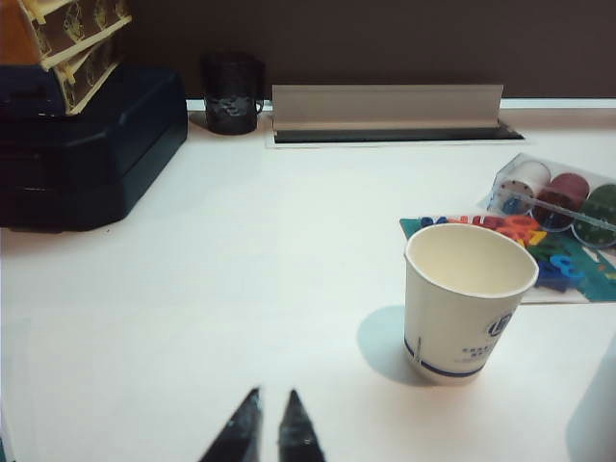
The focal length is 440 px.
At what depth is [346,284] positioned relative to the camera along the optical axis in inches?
14.45

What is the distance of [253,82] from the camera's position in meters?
0.625

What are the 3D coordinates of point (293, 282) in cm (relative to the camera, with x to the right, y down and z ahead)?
(-2.0, 4.2, 36.7)

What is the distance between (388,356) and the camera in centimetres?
30.4

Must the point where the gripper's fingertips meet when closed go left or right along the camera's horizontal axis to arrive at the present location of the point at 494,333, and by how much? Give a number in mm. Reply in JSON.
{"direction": "right", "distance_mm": 113}

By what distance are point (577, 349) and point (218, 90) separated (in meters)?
0.519

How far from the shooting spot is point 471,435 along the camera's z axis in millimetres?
258

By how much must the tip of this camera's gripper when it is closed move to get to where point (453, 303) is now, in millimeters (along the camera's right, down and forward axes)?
(84, 1, 144)

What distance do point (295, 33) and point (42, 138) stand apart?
15.72 inches

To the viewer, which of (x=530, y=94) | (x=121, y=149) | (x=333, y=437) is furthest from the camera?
(x=530, y=94)

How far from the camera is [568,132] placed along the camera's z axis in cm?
68.9

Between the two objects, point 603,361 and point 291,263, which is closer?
point 603,361

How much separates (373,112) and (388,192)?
241mm

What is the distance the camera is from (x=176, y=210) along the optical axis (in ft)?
1.503

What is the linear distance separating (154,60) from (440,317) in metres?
0.588

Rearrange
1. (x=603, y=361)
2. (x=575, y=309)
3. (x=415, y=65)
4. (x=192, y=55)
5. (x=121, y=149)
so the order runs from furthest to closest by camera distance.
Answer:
(x=415, y=65)
(x=192, y=55)
(x=121, y=149)
(x=575, y=309)
(x=603, y=361)

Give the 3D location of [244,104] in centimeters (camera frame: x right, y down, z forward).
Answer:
(-10.2, -18.3, 62.7)

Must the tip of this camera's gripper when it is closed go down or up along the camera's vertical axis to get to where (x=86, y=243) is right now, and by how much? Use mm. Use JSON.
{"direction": "up", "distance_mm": 27}

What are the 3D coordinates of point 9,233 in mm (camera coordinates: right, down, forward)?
(-290, 1, 413)

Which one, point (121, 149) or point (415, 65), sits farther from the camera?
point (415, 65)

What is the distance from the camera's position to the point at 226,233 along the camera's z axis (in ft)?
1.393

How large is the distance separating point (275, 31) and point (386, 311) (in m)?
0.481

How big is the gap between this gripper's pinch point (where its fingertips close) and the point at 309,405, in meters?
0.188

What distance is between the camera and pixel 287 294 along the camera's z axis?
0.354 metres

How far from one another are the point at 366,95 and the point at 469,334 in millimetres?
511

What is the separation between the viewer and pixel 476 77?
719mm

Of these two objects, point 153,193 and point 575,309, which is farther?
point 153,193
